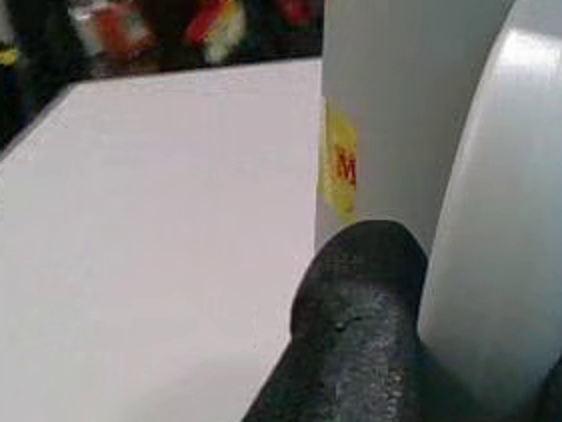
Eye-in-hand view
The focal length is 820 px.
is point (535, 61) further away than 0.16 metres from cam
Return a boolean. False
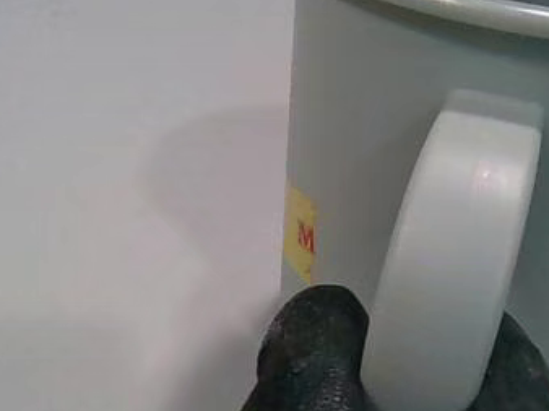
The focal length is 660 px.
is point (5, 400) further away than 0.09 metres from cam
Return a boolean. True
